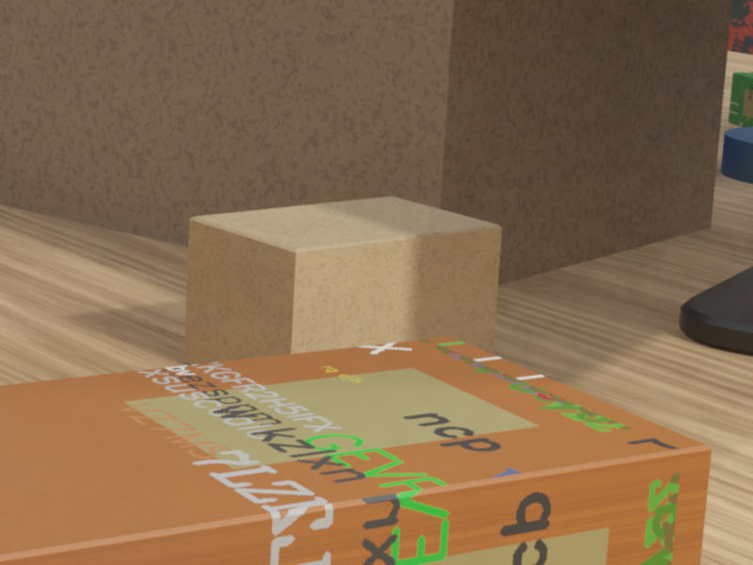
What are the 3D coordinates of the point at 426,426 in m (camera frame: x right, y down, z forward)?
(0.010, 0.030, 0.425)

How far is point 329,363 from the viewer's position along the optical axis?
0.468m

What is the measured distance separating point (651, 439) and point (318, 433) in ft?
0.228

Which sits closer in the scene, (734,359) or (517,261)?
(734,359)

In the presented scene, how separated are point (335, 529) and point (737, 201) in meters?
0.566

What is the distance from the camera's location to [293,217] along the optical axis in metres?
0.593

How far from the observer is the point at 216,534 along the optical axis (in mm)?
361

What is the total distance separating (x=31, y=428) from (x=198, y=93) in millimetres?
345

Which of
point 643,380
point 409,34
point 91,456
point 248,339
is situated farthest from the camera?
point 409,34

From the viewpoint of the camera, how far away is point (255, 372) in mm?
458

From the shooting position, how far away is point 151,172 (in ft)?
2.487

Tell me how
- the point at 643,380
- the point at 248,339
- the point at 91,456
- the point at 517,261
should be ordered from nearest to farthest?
1. the point at 91,456
2. the point at 248,339
3. the point at 643,380
4. the point at 517,261

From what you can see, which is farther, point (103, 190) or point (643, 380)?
point (103, 190)

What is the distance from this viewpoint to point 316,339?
1.843 feet

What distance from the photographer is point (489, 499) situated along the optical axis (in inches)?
15.51

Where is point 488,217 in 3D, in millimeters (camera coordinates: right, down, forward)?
(39, -23, 707)

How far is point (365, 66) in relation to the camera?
69.2 centimetres

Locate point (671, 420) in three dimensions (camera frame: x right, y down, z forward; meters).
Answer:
(0.082, 0.038, 0.569)

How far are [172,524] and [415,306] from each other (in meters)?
0.233

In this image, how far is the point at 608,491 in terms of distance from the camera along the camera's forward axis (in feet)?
1.346

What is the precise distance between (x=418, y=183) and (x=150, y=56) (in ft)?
0.414

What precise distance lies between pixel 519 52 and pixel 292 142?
8.5 centimetres

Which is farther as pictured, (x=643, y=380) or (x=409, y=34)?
(x=409, y=34)
